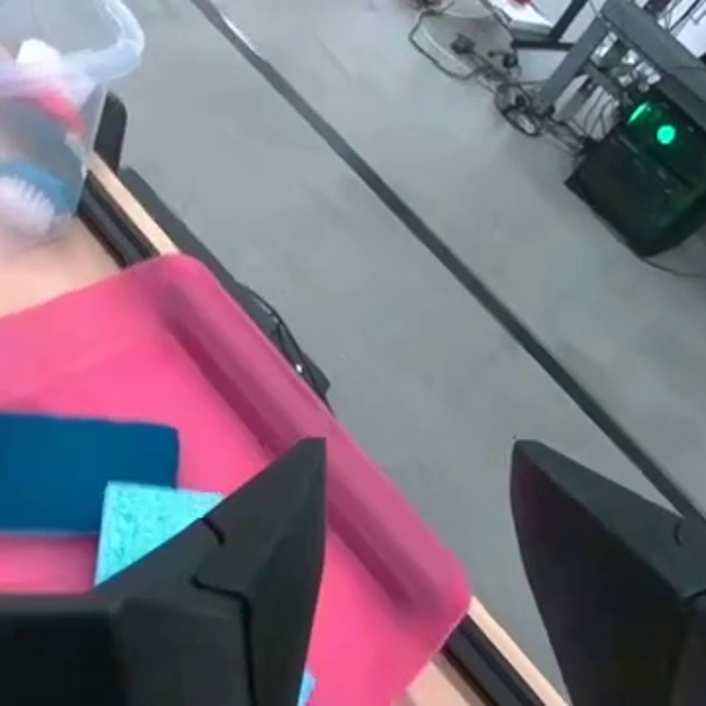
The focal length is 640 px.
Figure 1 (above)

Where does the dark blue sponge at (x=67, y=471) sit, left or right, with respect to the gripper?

left

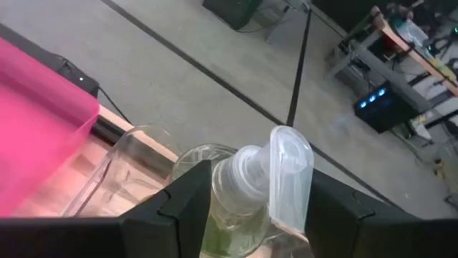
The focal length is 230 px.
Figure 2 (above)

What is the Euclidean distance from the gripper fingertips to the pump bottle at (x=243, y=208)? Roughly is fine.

approx. 20 mm

